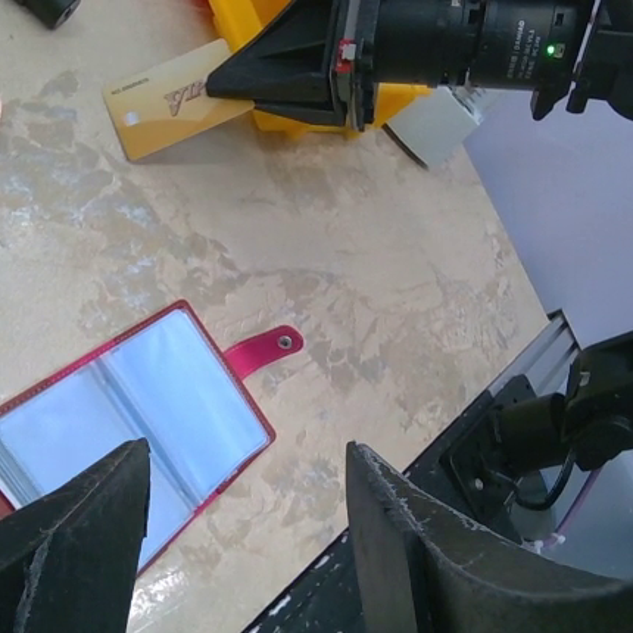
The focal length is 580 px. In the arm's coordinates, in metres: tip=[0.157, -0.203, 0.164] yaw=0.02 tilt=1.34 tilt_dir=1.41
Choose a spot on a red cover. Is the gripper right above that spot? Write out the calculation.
Red cover: pixel (276, 345)
Going straight down, the gripper lands at: (41, 526)
Offset right in the image ≈ 0.117 m
Offset up in the image ≈ 0.119 m
Image right, in the arm's axes = (cos(yaw), sin(yaw)) = (cos(0.02), sin(0.02)) = (1.000, 0.020)
Image up, in the arm's axes = (-sin(yaw), cos(yaw)) = (-0.020, 1.000)
Move = offset right × image right + offset up × image up = 0.117 × (1.000, 0.020) + 0.119 × (-0.020, 1.000) = (0.115, 0.121) m
New position = tip + move = (0.157, -0.203) + (0.115, 0.121) = (0.272, -0.082) m
Distance to move = √(0.115² + 0.121²) = 0.167 m
Lined up (within 0.02 m)? 0.167 ≥ 0.02, so no
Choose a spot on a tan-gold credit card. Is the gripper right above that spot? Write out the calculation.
Tan-gold credit card: pixel (161, 106)
Going straight down, the gripper lands at: (41, 526)
Offset right in the image ≈ 0.021 m
Offset up in the image ≈ 0.252 m
Image right, in the arm's axes = (cos(yaw), sin(yaw)) = (cos(0.02), sin(0.02)) = (1.000, 0.020)
Image up, in the arm's axes = (-sin(yaw), cos(yaw)) = (-0.020, 1.000)
Move = offset right × image right + offset up × image up = 0.021 × (1.000, 0.020) + 0.252 × (-0.020, 1.000) = (0.016, 0.252) m
New position = tip + move = (0.157, -0.203) + (0.016, 0.252) = (0.173, 0.049) m
Distance to move = √(0.016² + 0.252²) = 0.253 m
Lined up (within 0.02 m)? 0.253 ≥ 0.02, so no
